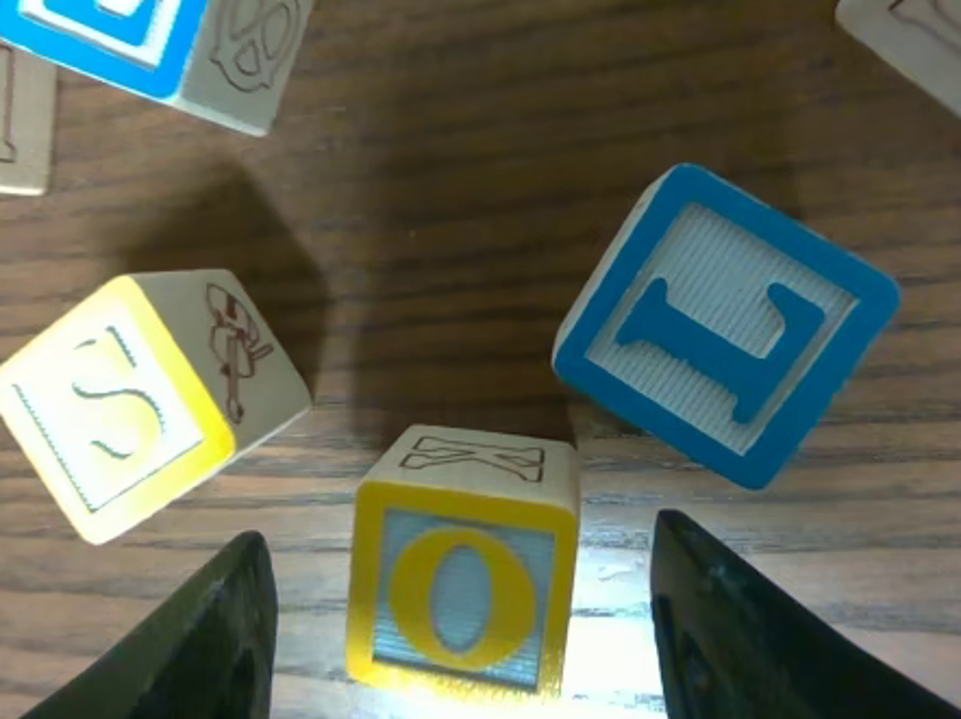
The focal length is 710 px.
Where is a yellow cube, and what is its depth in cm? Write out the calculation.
Position in the image: (153, 385)
Endpoints: (32, 464), (257, 315)
Apparent size = sqrt((257 - 32)^2 + (464 - 315)^2) = 270 px
Real size ≈ 4.0 cm
Depth = focal length * real size / apparent size = 710 * 4.0 / 270 = 10.5 cm
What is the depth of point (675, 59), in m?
0.110
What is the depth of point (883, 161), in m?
0.106
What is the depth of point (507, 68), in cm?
11.5
